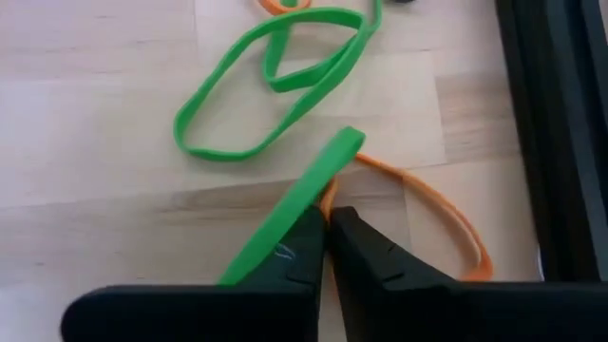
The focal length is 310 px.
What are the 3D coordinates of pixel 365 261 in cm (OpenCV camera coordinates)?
(1.4, 2.0, 6.9)

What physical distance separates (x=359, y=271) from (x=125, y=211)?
0.202 ft

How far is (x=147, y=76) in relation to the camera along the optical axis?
0.082 metres

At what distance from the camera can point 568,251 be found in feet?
0.297

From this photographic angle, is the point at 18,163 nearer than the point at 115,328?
No

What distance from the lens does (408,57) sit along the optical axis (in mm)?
90

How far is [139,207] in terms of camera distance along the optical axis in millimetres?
81

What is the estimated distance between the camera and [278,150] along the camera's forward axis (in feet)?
0.283

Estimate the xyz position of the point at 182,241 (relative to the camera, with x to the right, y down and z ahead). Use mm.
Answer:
(-32, 19, 82)

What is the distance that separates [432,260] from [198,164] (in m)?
0.072

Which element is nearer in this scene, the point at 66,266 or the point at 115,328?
the point at 115,328

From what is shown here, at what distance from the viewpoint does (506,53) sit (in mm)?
94

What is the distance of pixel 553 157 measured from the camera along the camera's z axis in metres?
0.091

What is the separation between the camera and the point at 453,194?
9.1 centimetres

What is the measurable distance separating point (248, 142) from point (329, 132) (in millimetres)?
23

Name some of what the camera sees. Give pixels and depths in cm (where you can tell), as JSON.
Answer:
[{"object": "black frame rail", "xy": [557, 113], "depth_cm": 8.9}, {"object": "orange rubber band", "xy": [432, 209]}]

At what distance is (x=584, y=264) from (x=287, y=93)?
9.8cm
